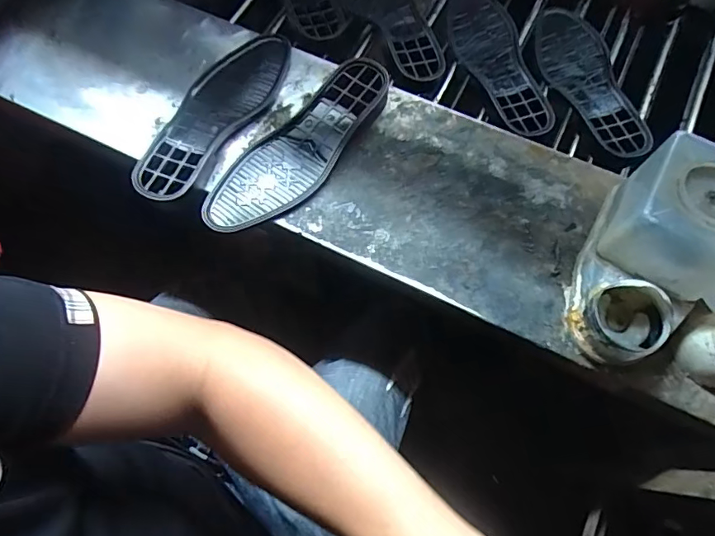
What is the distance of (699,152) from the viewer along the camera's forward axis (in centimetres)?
42.2

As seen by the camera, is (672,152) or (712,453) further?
(712,453)

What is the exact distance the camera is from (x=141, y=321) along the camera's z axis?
31.9 centimetres

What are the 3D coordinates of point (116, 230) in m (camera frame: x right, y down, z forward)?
(-0.401, -0.063, 0.784)

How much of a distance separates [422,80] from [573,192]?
241 mm

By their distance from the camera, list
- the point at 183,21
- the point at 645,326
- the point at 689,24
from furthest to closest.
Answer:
1. the point at 689,24
2. the point at 183,21
3. the point at 645,326

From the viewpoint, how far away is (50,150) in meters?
0.661

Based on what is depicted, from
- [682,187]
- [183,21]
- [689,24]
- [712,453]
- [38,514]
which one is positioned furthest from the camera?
[689,24]

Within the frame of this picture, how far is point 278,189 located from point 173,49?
27.2 cm

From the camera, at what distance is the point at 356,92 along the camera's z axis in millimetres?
569

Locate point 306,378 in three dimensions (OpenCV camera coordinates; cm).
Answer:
(-3.7, 8.0, 34.1)

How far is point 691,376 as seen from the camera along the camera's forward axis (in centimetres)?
45.8

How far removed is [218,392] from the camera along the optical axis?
1.010ft

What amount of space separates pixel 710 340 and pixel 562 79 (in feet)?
1.310

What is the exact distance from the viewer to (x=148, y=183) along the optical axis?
0.531 metres

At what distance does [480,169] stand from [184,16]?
445 millimetres

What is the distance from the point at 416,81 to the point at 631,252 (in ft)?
1.126

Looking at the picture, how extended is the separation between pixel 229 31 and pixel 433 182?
1.162ft

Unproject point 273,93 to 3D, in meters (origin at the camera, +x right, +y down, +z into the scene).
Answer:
(-0.105, -0.219, 0.589)

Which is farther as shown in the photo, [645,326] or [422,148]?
[422,148]

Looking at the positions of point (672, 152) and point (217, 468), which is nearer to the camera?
point (672, 152)

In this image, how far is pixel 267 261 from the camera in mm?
815

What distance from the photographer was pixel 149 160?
1.775 ft
